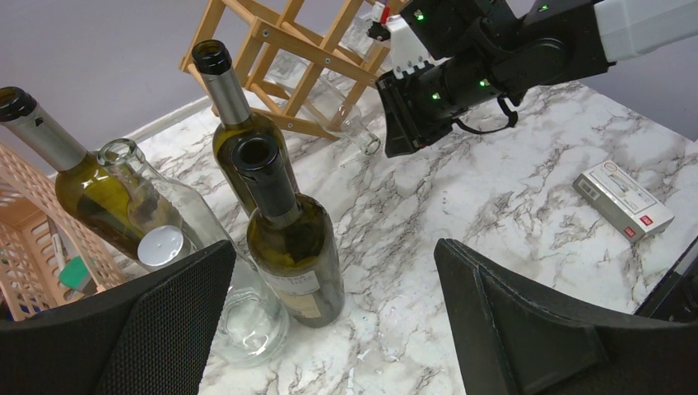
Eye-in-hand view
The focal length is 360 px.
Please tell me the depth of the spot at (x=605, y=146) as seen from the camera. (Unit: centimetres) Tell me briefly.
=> The spot at (x=605, y=146) has a depth from the camera of 57.1 centimetres.
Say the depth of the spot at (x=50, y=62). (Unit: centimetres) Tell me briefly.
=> The spot at (x=50, y=62) lies at roughly 51.3 centimetres from the camera.
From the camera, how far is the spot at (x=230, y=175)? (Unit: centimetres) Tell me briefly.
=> The spot at (x=230, y=175) sits 36.6 centimetres from the camera.
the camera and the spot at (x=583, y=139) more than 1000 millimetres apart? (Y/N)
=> N.
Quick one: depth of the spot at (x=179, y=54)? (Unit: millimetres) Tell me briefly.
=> From the viewpoint of this photo, the spot at (x=179, y=54) is 621 millimetres away.
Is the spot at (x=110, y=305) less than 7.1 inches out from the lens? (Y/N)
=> Y.
